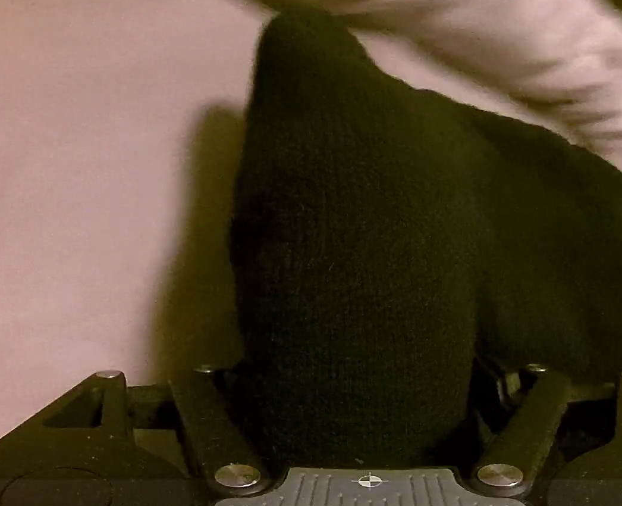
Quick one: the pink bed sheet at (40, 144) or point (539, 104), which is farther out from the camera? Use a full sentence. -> Checking point (539, 104) against the pink bed sheet at (40, 144), the farther from the camera turns out to be point (539, 104).
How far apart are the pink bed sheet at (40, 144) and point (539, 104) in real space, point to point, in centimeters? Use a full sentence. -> The Euclidean distance from the pink bed sheet at (40, 144) to point (539, 104) measures 51.7 cm.
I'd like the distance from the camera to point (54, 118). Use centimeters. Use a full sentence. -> Measured from the camera, point (54, 118) is 20.7 cm away.
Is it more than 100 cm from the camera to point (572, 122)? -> Nope.
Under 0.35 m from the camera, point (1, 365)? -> Yep.
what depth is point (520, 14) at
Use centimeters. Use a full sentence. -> The z-distance from the camera to point (520, 14) is 36.1 cm.
